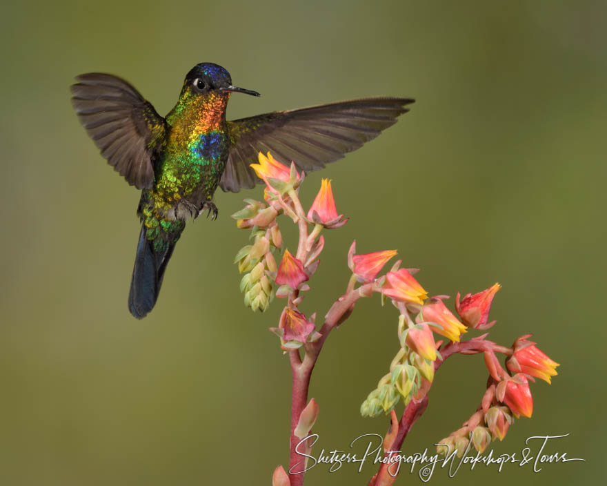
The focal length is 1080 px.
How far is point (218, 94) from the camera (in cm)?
40.9
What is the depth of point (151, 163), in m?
0.434
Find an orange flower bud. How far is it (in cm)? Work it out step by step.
Location: (531, 360)
Opposite edges: (512, 346), (554, 375)
Size in pixels = √((554 - 512)² + (375 - 346)²) = 51 px
Physical size ≈ 1.5 cm
Distance = focal length × physical size / size in pixels = 1080 × 1.5 / 51 = 31.8 cm
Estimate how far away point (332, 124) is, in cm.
41.5
